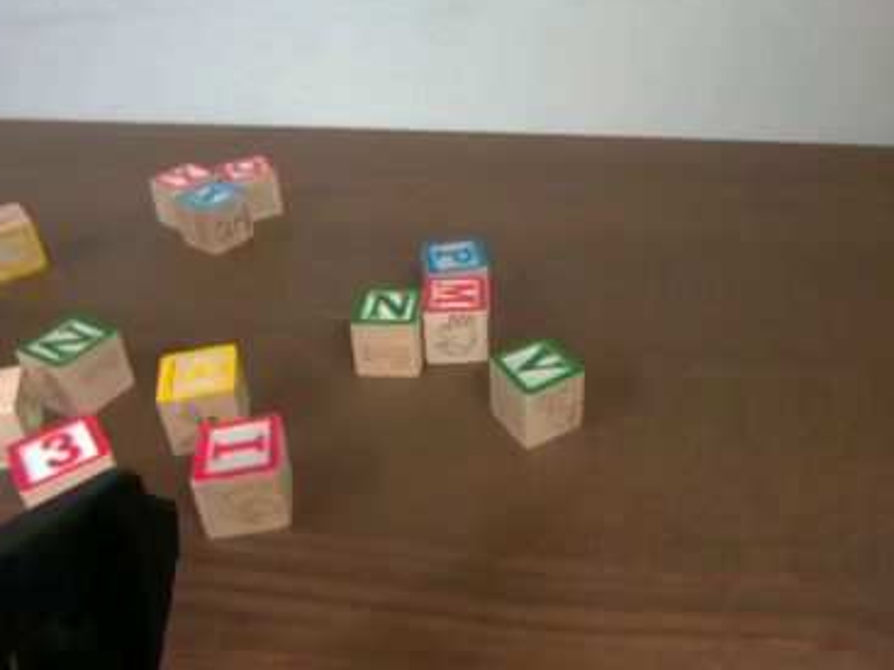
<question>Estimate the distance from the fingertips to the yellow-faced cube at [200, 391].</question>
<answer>10.4 inches from the fingertips.</answer>
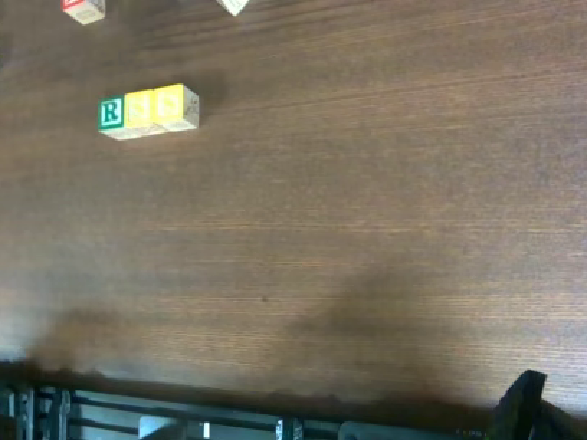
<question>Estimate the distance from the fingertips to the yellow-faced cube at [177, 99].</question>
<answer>13.9 inches from the fingertips.</answer>
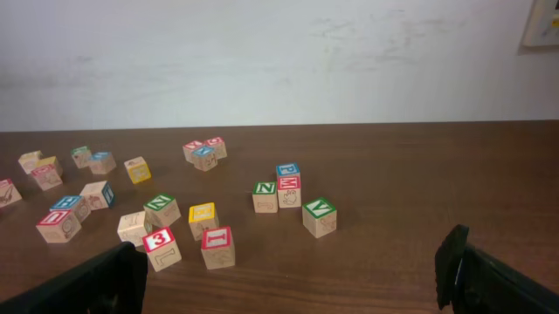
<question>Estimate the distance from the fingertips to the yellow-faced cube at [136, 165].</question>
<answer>17.3 inches from the fingertips.</answer>
